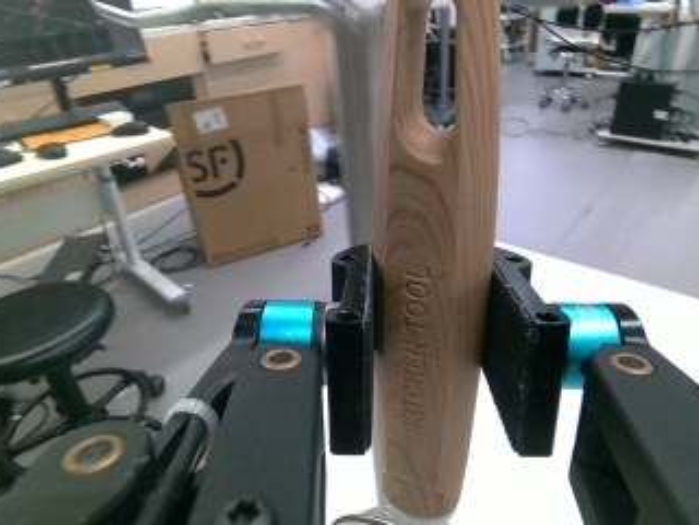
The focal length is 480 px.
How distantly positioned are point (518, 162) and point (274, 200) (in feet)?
5.270

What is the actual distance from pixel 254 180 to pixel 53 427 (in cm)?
107.9

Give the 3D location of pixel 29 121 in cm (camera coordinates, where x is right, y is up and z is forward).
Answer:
(-102.7, 45.4, 158.4)

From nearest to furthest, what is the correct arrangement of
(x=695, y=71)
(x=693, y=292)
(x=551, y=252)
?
(x=693, y=292), (x=551, y=252), (x=695, y=71)

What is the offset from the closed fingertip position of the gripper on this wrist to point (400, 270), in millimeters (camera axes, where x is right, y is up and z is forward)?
(-7, 6, -21)

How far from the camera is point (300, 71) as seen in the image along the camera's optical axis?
9.957ft

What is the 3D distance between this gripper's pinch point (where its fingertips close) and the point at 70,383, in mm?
1184

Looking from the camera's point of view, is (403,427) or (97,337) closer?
(403,427)

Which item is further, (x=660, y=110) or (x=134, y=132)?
(x=660, y=110)

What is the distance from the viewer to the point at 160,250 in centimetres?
218.6

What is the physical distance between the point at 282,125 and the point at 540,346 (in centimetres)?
191.1

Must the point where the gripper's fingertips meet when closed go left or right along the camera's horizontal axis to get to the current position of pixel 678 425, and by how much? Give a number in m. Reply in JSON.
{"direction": "right", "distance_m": 0.023}

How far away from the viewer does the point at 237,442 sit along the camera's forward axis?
5.6 cm

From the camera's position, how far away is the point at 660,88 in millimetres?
2662

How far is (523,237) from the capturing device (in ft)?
6.843

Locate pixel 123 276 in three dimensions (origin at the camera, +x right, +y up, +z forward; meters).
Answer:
(-0.928, -0.058, 2.013)

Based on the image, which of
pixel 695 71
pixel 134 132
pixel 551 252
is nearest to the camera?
pixel 134 132

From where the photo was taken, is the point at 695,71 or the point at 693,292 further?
the point at 695,71

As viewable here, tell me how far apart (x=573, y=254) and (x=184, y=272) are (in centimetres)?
162.2

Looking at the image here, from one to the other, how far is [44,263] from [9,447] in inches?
47.10

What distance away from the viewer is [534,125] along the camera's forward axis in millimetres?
3434

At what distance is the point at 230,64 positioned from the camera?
265.7cm

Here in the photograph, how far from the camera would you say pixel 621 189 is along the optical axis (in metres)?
2.435

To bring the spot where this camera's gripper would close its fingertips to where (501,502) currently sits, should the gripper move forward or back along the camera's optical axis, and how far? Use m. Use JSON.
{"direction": "forward", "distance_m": 0.290}

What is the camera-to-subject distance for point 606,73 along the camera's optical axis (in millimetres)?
4391

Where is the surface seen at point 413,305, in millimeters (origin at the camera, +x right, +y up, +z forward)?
(13, -8, 92)

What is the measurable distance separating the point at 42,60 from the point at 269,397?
1820mm
